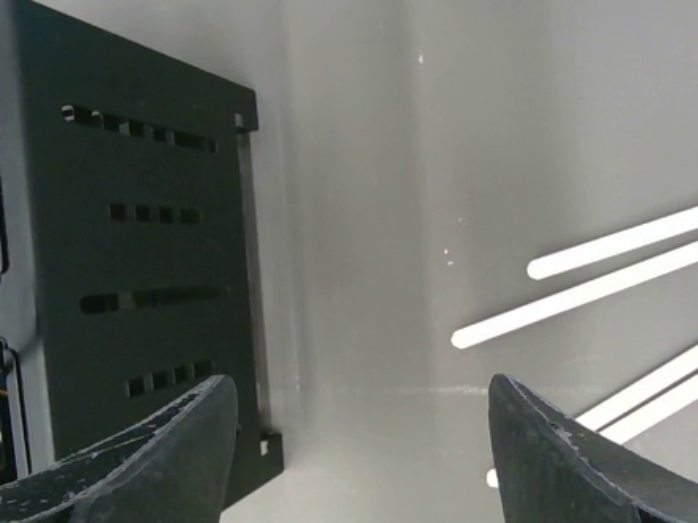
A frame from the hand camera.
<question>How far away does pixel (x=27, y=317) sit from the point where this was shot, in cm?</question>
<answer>Somewhere near 19.0 cm.</answer>
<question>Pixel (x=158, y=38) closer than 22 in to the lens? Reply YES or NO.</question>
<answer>YES.</answer>
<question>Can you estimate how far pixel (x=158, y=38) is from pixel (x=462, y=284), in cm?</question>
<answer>~20.4 cm</answer>
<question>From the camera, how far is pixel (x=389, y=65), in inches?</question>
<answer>Somewhere near 10.9 in.</answer>
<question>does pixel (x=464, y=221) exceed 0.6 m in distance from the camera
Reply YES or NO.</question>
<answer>NO.</answer>
